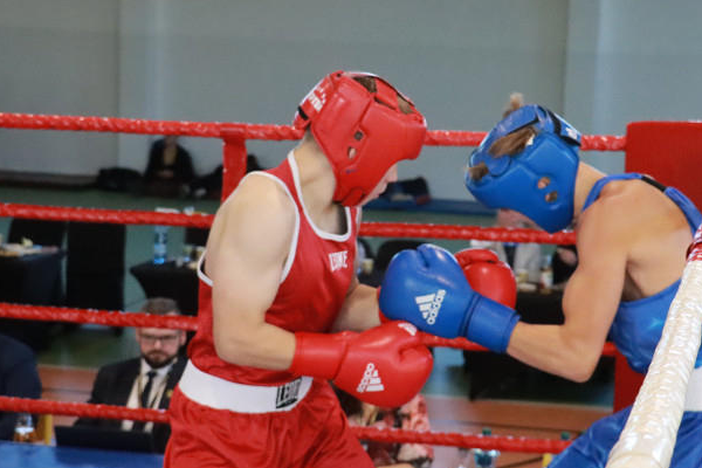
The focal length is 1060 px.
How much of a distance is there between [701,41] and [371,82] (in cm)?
844

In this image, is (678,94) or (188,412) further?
(678,94)

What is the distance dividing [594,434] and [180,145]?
30.6 ft

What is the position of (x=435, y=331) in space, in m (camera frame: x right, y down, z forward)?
(0.14, 0.17, 1.79)

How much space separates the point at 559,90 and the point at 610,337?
8085 mm

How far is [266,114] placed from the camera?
10.8 metres

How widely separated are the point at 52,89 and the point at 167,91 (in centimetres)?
135

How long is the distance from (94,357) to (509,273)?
5.80 metres

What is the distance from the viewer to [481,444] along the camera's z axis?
257 centimetres

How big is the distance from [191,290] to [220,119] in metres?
4.18

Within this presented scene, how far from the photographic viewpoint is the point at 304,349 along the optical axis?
1664mm

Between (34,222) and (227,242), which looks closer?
(227,242)

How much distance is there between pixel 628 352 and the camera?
1913 millimetres

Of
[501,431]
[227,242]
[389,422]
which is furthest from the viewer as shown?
[501,431]

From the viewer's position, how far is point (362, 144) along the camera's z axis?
1675 millimetres

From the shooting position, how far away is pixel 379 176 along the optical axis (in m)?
1.71

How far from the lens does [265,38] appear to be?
34.7 feet

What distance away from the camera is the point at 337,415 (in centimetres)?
192

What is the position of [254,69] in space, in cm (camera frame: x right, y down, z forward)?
(-95, -163, 1073)

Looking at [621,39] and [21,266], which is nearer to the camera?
[21,266]

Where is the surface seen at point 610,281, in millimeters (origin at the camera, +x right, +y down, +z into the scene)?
(432, 79, 1755)

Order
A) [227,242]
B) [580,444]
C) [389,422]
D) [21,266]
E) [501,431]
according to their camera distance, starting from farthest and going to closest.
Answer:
1. [21,266]
2. [501,431]
3. [389,422]
4. [580,444]
5. [227,242]

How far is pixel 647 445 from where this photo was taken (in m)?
0.65
